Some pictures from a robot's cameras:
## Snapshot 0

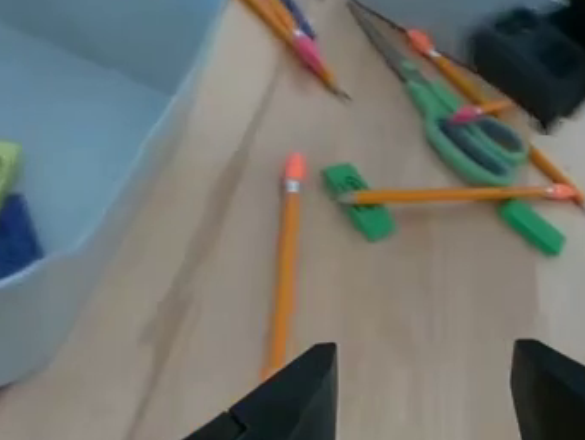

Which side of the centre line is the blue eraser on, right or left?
left
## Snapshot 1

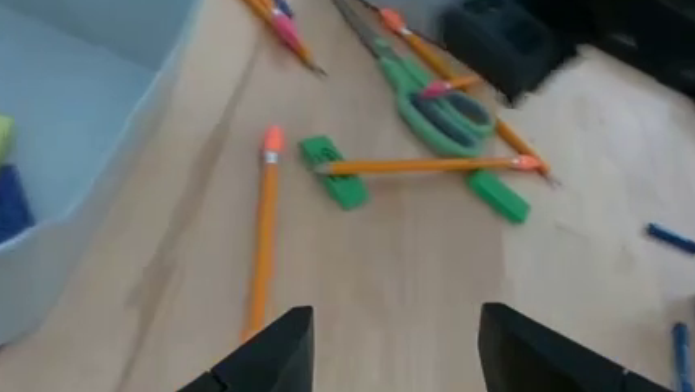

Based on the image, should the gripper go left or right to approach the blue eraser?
left
